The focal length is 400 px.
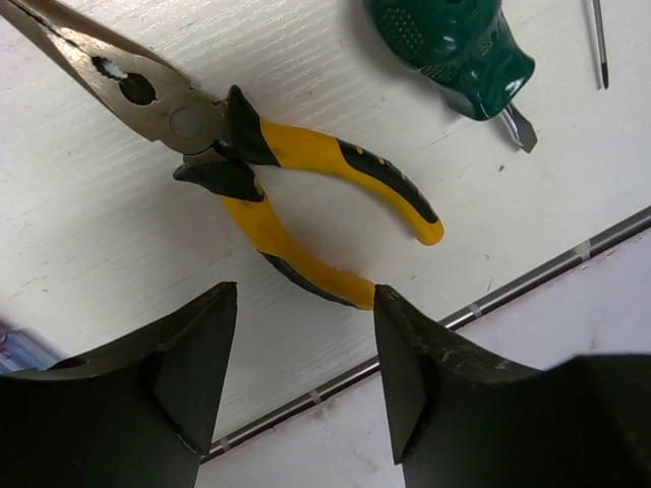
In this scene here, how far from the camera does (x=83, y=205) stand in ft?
0.423

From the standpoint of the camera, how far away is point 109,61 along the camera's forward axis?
0.357 feet

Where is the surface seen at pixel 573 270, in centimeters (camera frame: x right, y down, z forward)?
(13.5, 1.2, 20.9)

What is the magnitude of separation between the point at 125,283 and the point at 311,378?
10.1 cm

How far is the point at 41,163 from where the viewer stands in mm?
120

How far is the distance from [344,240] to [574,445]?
0.129m

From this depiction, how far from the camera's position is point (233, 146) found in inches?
4.84

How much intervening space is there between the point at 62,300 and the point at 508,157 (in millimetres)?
182

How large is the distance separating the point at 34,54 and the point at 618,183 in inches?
9.35

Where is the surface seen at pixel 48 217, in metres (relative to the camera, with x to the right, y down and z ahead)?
(-0.087, -0.010, 0.128)

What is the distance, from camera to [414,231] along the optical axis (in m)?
0.156

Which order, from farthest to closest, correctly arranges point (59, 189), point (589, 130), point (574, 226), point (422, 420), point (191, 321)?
point (574, 226) > point (589, 130) > point (59, 189) > point (191, 321) > point (422, 420)

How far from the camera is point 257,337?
0.177m

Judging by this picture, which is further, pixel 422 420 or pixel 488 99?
pixel 488 99

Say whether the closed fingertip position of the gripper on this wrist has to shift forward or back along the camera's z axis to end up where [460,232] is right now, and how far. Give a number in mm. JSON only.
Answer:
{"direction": "forward", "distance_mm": 29}

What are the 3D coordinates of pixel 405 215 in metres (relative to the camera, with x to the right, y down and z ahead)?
(0.033, -0.012, 0.150)

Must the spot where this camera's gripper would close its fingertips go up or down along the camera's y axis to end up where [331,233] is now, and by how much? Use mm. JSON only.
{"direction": "up", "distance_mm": 23}

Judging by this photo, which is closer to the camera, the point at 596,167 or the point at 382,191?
the point at 382,191

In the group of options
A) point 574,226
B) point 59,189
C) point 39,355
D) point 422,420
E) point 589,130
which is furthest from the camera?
point 574,226

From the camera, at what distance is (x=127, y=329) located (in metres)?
0.157

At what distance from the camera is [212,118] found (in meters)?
0.117

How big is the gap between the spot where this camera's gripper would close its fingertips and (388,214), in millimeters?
47

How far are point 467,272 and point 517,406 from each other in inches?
6.08

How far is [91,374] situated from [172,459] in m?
0.036

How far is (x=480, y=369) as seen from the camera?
0.070 metres

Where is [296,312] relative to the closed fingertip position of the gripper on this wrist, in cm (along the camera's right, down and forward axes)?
(-0.4, 1.2, 2.6)
